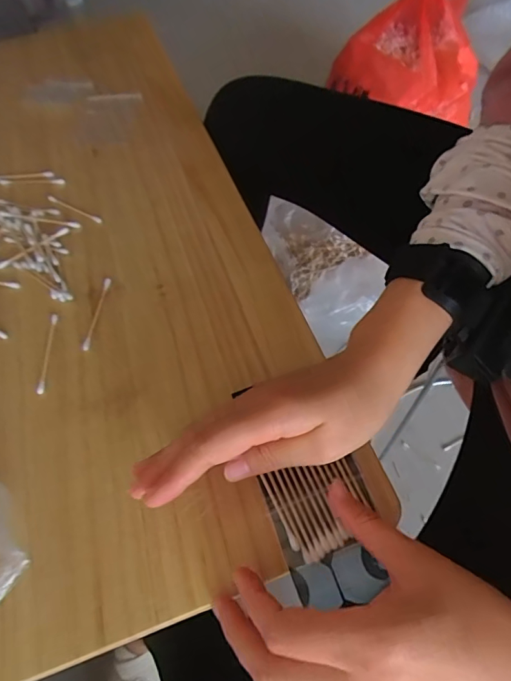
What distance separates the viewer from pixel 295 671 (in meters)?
0.20

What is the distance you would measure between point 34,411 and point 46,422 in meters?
0.01

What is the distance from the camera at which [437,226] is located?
0.27m

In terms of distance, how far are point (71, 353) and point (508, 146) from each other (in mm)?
330

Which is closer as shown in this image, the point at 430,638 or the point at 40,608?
the point at 430,638

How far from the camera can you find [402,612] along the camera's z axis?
19.6cm

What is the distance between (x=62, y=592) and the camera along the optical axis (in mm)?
261

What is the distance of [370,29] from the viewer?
104.3cm

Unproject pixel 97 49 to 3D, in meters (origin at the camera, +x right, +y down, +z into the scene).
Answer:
(-0.237, -0.435, 0.667)

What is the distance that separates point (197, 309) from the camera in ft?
1.20

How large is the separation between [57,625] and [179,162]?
0.42 metres

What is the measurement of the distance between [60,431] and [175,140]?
13.74 inches

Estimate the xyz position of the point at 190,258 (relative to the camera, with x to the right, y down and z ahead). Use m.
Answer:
(-0.058, -0.073, 0.399)

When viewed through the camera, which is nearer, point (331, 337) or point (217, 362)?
point (217, 362)

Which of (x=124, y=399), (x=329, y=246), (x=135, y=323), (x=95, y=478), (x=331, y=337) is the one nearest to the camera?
(x=95, y=478)

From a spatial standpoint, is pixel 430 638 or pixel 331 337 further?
pixel 331 337

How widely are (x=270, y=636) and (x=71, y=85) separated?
0.65 meters

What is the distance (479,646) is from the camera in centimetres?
18.8

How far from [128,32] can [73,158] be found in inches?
12.74

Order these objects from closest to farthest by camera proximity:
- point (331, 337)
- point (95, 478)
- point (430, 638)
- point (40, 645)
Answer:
point (430, 638), point (40, 645), point (95, 478), point (331, 337)

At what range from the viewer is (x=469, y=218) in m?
0.26

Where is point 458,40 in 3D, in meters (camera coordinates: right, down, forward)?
(0.483, -0.713, 1.059)

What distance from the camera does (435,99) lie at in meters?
1.02
